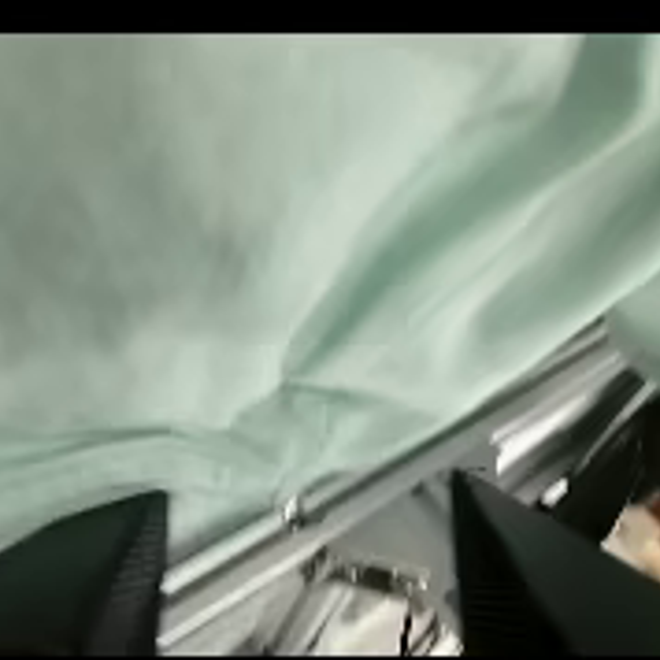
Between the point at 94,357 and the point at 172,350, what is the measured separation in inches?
0.60

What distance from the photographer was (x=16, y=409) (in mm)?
129

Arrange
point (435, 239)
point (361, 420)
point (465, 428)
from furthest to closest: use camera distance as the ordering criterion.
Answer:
point (465, 428)
point (361, 420)
point (435, 239)

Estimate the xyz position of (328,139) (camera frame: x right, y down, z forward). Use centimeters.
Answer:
(0.0, -2.7, 12.9)

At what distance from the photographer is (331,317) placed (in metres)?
0.172

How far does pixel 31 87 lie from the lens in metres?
0.092

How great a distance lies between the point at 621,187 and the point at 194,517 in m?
0.126

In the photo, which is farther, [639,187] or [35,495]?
[639,187]

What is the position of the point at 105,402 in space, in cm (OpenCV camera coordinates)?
(-3.6, 1.2, 14.2)

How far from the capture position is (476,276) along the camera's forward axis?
197 mm

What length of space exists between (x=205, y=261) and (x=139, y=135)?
2.9 cm

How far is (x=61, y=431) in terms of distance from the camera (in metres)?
0.140

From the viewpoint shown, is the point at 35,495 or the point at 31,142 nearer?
the point at 31,142

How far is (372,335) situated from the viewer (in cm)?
18.6

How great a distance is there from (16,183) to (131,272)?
26 millimetres

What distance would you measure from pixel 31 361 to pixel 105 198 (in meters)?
0.028

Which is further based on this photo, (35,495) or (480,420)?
(480,420)

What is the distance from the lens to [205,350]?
0.491 ft

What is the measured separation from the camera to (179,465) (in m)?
0.174

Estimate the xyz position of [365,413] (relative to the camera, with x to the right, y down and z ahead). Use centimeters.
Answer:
(0.8, 2.0, 21.4)

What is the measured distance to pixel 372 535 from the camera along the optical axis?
0.918 feet

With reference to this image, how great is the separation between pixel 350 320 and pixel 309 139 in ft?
0.185

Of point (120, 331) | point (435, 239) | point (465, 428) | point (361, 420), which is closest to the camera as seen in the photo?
point (120, 331)
